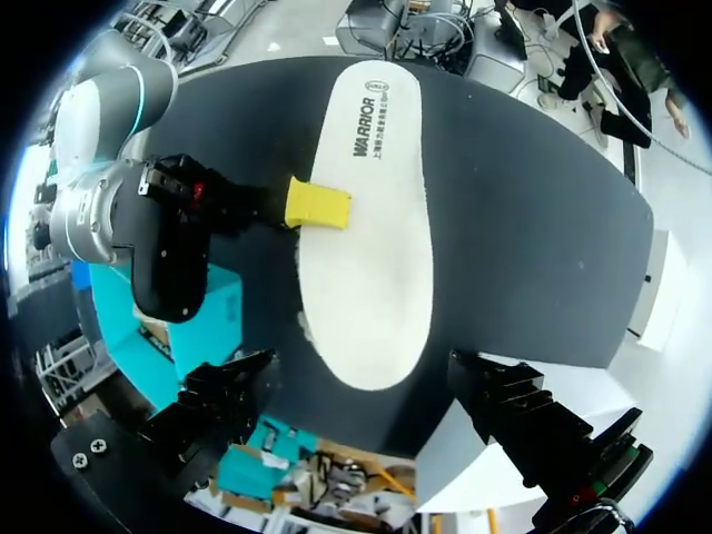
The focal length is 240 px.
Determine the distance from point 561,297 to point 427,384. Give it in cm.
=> A string stretched from point 561,297 to point 427,384 would measure 25.7 cm.
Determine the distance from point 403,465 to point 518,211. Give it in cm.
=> A string stretched from point 403,465 to point 518,211 would measure 187.6 cm.
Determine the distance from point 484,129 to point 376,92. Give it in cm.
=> A string stretched from point 484,129 to point 376,92 would measure 19.4 cm.
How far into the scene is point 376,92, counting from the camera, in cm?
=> The depth of point 376,92 is 13.3 cm.
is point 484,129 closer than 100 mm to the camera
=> No.
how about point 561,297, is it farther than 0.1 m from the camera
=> Yes.
